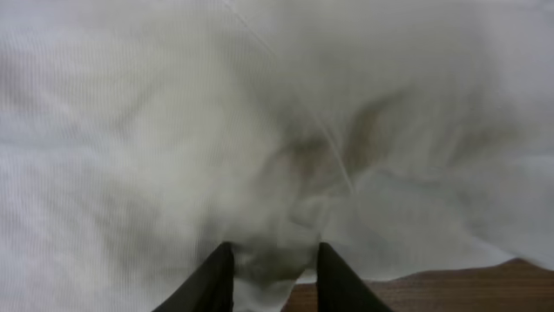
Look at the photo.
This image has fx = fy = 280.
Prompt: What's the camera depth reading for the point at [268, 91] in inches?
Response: 3 in

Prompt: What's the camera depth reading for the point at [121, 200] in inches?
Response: 4 in

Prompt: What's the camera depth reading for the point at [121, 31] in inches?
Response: 3 in

